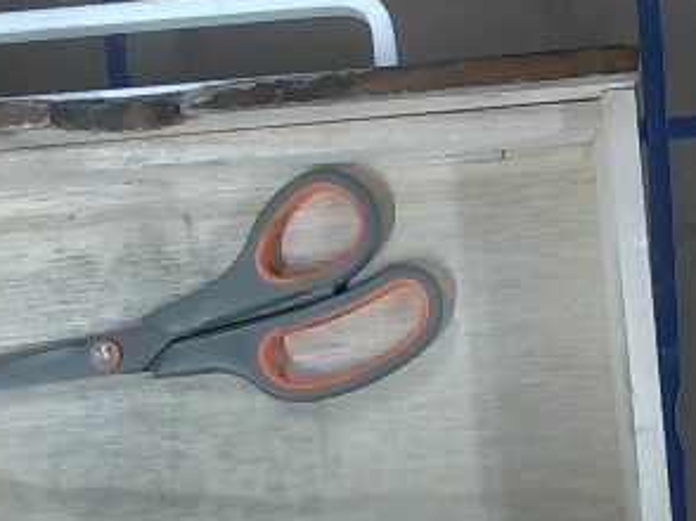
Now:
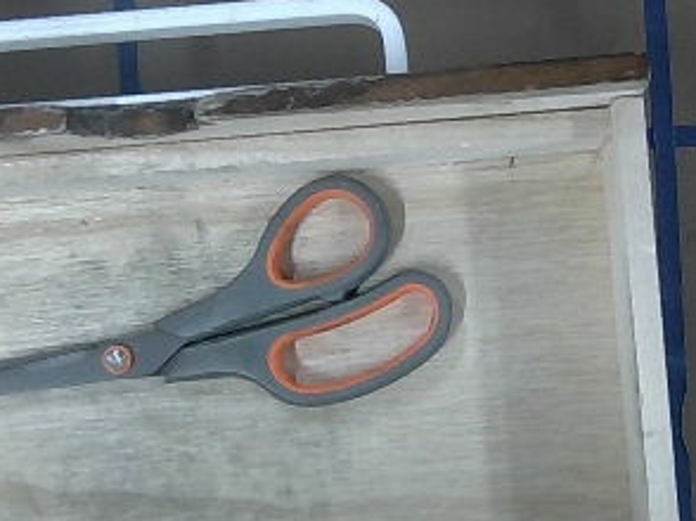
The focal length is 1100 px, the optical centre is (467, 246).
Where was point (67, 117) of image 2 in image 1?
[51, 111]
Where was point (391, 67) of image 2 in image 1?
[380, 60]
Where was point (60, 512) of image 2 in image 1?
[49, 509]
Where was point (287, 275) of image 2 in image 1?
[276, 270]
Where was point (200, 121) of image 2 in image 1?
[186, 115]
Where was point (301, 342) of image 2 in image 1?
[291, 337]
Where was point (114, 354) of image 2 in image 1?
[102, 349]
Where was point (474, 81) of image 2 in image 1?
[463, 74]
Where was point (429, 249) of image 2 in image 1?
[420, 243]
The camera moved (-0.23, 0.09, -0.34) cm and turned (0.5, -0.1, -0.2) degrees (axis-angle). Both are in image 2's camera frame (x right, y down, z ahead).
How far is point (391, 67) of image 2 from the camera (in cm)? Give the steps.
Same point in image 1: (380, 60)
Lens distortion: small
With the camera's turn undone = (380, 60) rotated by (-0.5, 0.1, 0.2) degrees = (383, 70)
Shift in x = 383 - 391 = -8 px, too small to triangulate
Depth by eye: about 36.2 cm
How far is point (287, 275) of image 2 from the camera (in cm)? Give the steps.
Same point in image 1: (276, 270)
Lens distortion: small
With the camera's turn undone = (276, 270) rotated by (-0.5, 0.1, 0.2) degrees = (278, 279)
Shift in x = 278 - 287 = -9 px, too small to triangulate
Depth by eye: about 39.3 cm
